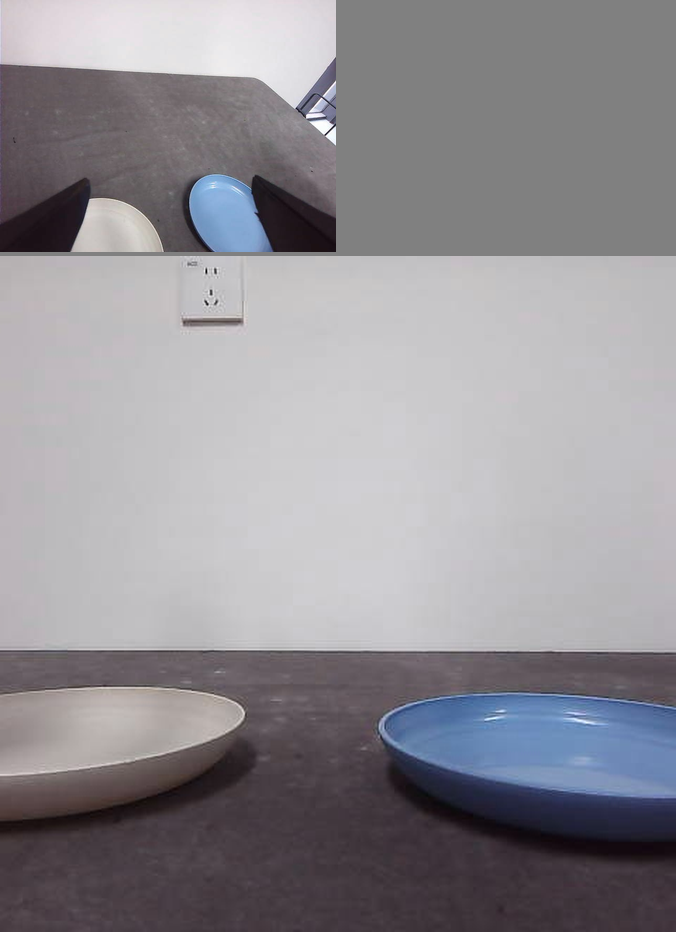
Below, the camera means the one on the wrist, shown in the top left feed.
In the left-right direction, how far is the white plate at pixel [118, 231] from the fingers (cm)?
9.5 cm left

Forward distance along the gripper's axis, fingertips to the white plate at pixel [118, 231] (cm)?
Approx. 22.3 cm

